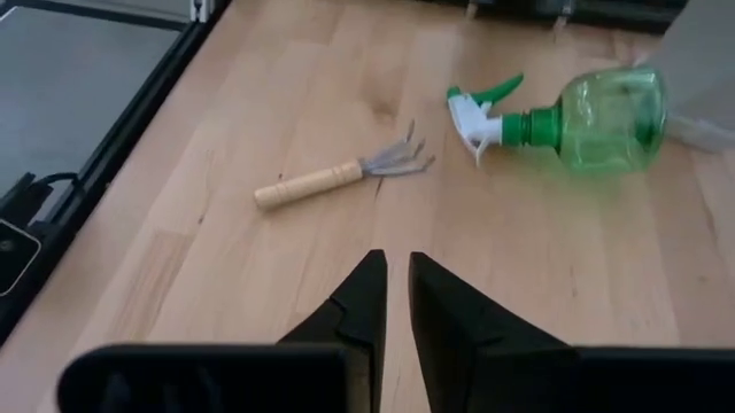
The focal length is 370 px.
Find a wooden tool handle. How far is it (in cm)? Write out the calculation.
Pixel: (340, 176)
Opposite edges: (255, 201), (361, 170)
Span in the image = √((361 - 255)² + (201 - 170)²) = 110 px
Real span ≈ 9.1 cm
Depth = focal length · real span / span in the image = 370 · 9.1 / 110 = 30.6 cm
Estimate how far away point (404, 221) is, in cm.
31.0
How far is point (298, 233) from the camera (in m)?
0.302
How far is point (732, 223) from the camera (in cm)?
31.8
